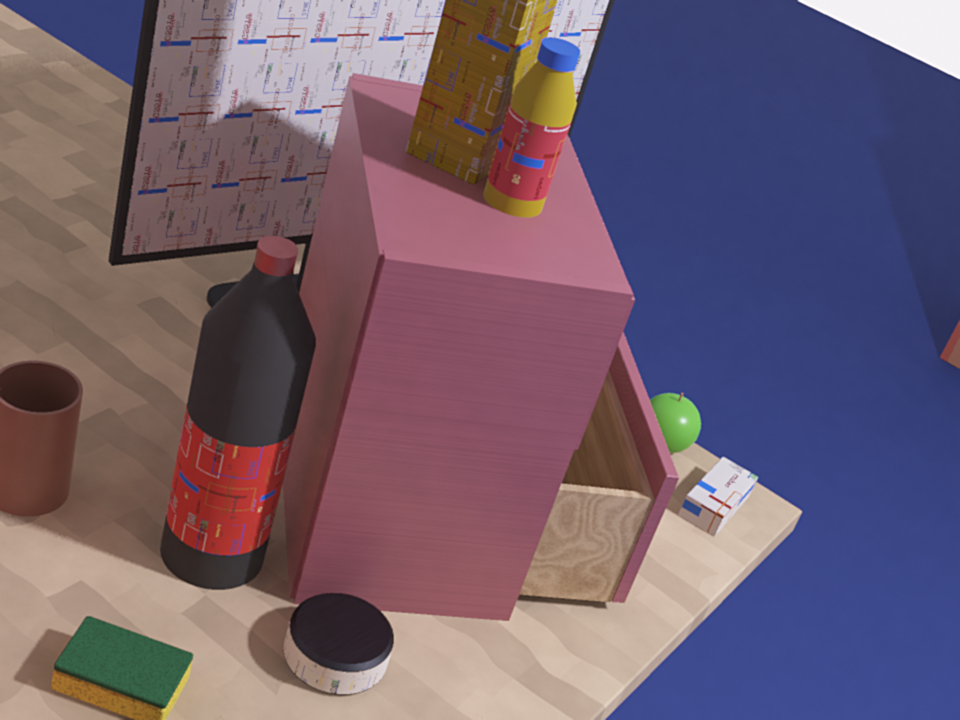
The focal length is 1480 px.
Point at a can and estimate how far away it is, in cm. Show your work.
Position in the image: (338, 643)
Opposite edges: (288, 629), (389, 658)
Apparent size = √((389 − 288)² + (658 − 629)²) = 105 px
Actual size ≈ 8.3 cm
Depth = focal length × actual size / apparent size = 1480 × 8.3 / 105 = 117.0 cm
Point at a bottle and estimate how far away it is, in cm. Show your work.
Position in the image: (534, 132)
Opposite edges: (508, 214), (563, 39)
Apparent size = √((563 − 508)² + (214 − 39)²) = 183 px
Actual size ≈ 13.9 cm
Depth = focal length × actual size / apparent size = 1480 × 13.9 / 183 = 112.4 cm
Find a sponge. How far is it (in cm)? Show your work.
Position in the image: (122, 670)
Opposite edges: (64, 649), (180, 692)
Apparent size = √((180 − 64)² + (692 − 649)²) = 124 px
Actual size ≈ 9.2 cm
Depth = focal length × actual size / apparent size = 1480 × 9.2 / 124 = 109.8 cm
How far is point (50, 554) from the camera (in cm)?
120.7
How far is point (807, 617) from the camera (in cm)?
266.0
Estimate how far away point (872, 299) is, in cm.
374.5
